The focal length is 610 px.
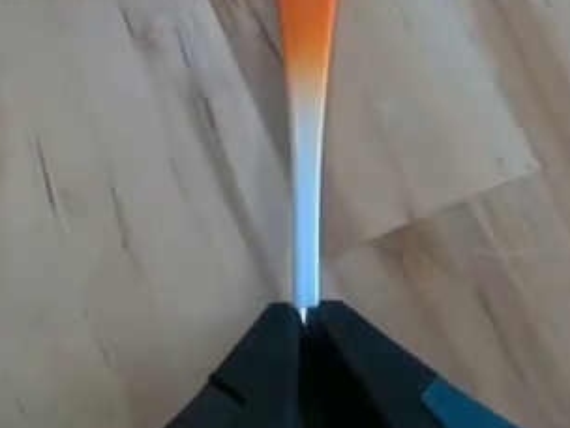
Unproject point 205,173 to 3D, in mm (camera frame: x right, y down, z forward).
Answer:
(-16, -8, 122)

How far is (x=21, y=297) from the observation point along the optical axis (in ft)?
0.395

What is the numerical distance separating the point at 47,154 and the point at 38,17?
1.28 inches

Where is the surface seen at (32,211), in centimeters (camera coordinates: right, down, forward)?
(-5.3, -0.1, 12.4)

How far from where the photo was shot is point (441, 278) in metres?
0.114

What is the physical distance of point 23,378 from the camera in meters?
0.117

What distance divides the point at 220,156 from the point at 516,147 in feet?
0.187

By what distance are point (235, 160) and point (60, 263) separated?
0.041m

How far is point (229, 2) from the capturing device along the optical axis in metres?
0.130

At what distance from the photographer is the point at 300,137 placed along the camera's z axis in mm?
119

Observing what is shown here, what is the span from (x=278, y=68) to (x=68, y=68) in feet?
0.150

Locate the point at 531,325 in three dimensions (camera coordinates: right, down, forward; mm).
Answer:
(44, 20, 111)

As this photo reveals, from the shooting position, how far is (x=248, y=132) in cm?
12.3

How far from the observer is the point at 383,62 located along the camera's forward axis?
0.124 meters

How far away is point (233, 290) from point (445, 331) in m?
0.040

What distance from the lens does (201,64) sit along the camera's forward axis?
0.417 feet

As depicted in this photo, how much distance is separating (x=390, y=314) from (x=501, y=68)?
2.06 inches

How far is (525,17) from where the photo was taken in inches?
4.83
